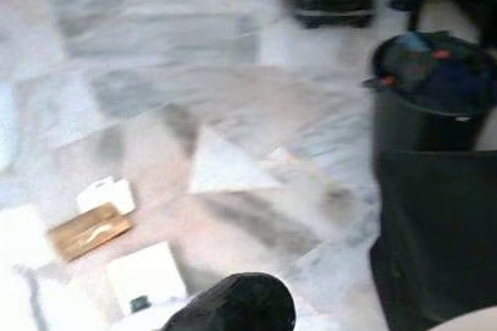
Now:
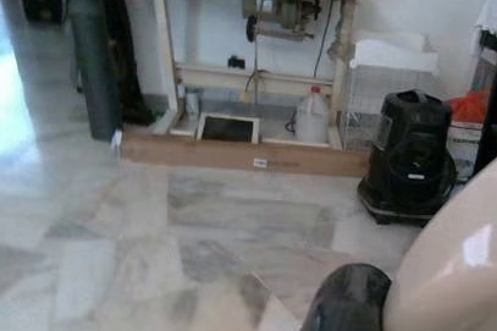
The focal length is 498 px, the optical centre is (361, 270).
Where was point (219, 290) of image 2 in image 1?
[143, 124]
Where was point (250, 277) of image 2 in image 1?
[175, 106]
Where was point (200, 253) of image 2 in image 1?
[114, 86]
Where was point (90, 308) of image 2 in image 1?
[7, 161]
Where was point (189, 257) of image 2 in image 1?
[102, 91]
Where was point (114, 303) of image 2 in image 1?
[31, 153]
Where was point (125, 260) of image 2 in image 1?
[29, 105]
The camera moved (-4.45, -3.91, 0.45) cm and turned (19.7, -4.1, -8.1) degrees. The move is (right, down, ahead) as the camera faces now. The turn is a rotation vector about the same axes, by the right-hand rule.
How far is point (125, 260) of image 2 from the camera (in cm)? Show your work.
In image 1: (29, 105)
Lens distortion: small
Corrected for the turn = (29, 105) rotated by (-19.7, 4.1, 8.1) degrees = (109, 247)
Disparity in x = 109 - 125 = -16 px
Pixels from centre = 109 - 361 = -252 px
Depth = (focal length * move right - pixels from centre * move ahead) / disparity = (498 * (-4.45) - (-252) * 0.45) / (-16) = (-2216.1 - (-113.4)) / (-16) = -2102.7 / (-16) = 131.4 cm
